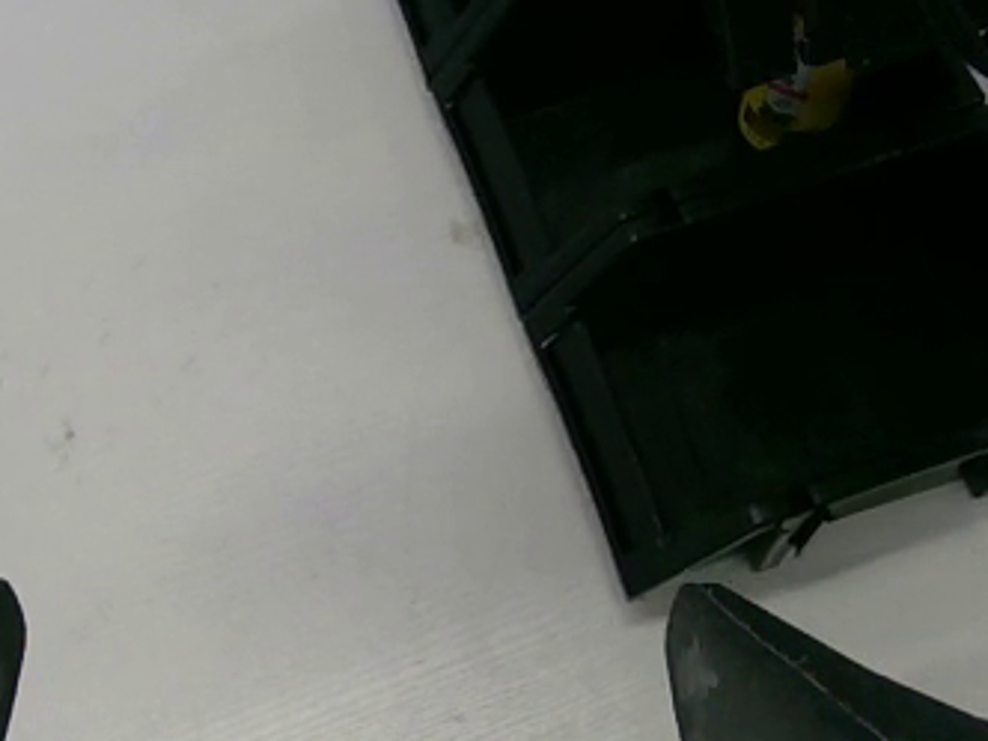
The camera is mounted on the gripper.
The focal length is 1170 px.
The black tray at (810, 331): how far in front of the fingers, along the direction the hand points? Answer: About 0.258 m
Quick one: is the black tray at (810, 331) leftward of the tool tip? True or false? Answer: False
